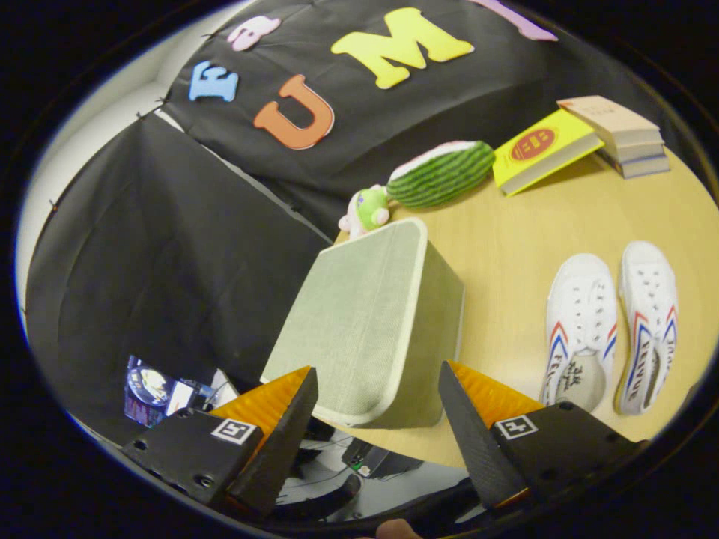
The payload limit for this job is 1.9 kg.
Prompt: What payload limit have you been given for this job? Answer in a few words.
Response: 1.9 kg

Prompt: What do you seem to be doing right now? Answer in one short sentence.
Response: I seem to be reaching with my open gripper to grasp or move the greenish-grey box.

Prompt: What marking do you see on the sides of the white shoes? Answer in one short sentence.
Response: They have red and blue stripes on their sides.

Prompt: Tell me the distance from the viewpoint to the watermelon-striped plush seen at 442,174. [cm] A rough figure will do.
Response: The depth is 46 centimeters.

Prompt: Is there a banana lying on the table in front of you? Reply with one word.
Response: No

